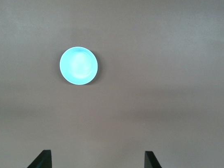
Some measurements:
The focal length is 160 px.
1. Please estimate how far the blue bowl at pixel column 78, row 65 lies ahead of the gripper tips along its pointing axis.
The forward distance from the fingertips along the approach axis to the blue bowl at pixel column 78, row 65 is 0.398 m.
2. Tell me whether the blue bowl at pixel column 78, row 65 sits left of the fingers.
Yes
